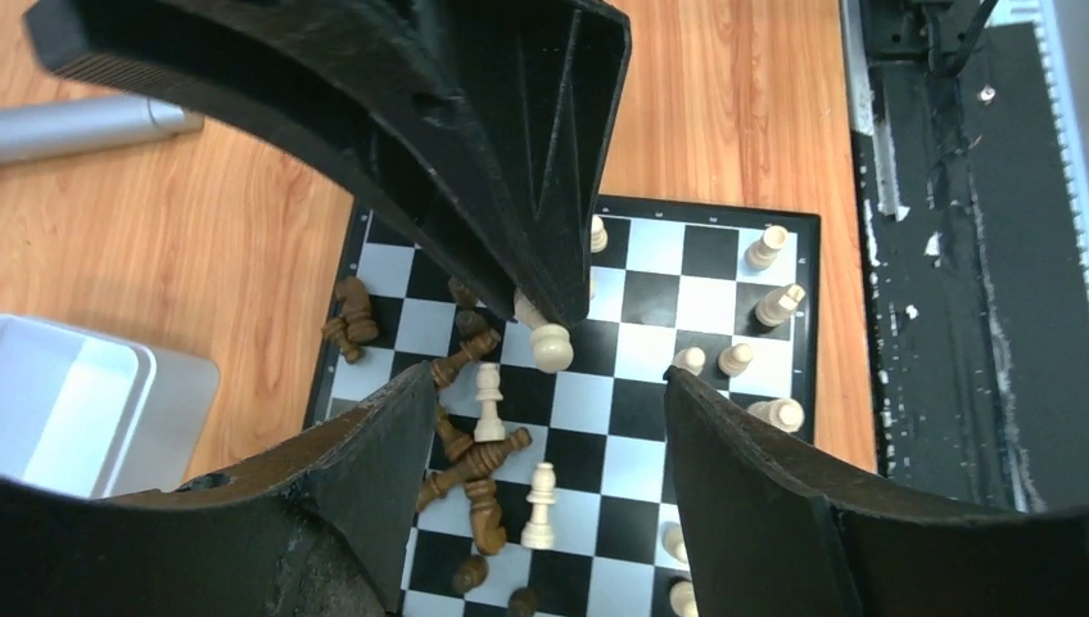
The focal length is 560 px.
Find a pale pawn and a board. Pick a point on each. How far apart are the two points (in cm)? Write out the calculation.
Pale pawn: pixel (538, 539), depth ≈ 28.0 cm
Board: pixel (682, 289), depth ≈ 31.9 cm
Gap in the image plane ≈ 15.1 cm
Depth gap = 31.9 - 28.0 = 3.9 cm
Distance = √(gap in the image plane² + depth gap²) = √(15.1² + 3.9²) = 15.6 cm
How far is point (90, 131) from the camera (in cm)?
36.7
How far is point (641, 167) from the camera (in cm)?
35.6
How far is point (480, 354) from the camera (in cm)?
30.8
